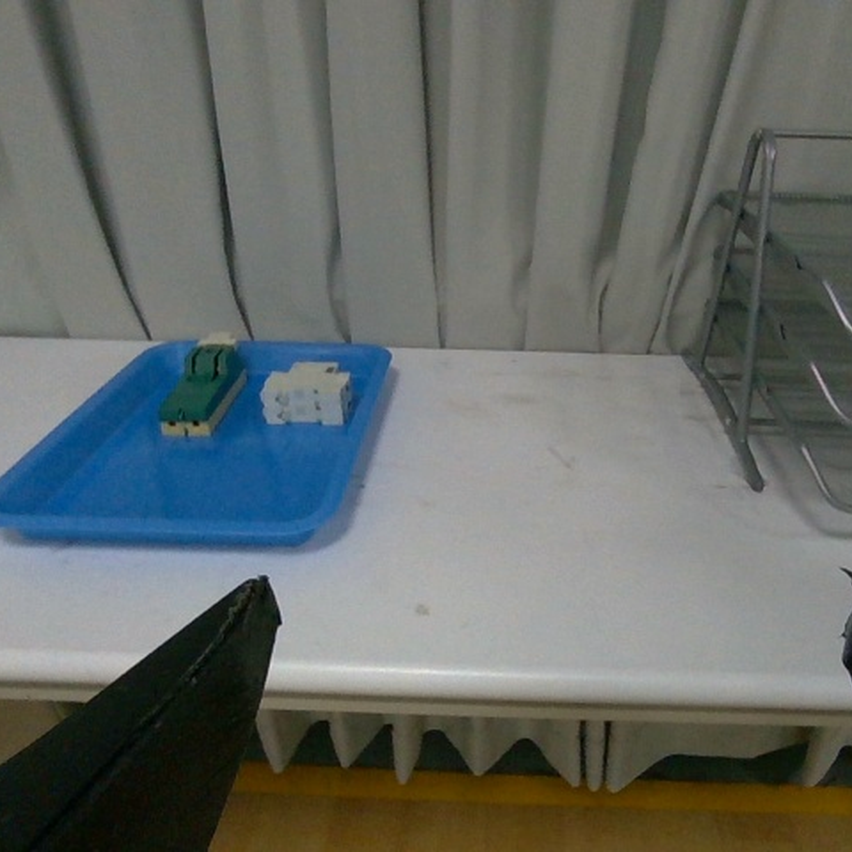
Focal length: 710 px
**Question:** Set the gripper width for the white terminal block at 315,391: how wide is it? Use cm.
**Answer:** Probably around 8.1 cm.

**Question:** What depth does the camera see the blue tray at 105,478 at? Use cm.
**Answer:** It's 58.4 cm away.

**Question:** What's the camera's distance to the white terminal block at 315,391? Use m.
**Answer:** Roughly 0.644 m from the viewpoint.

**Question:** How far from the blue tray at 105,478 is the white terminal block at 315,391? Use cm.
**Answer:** It's about 18.7 cm.

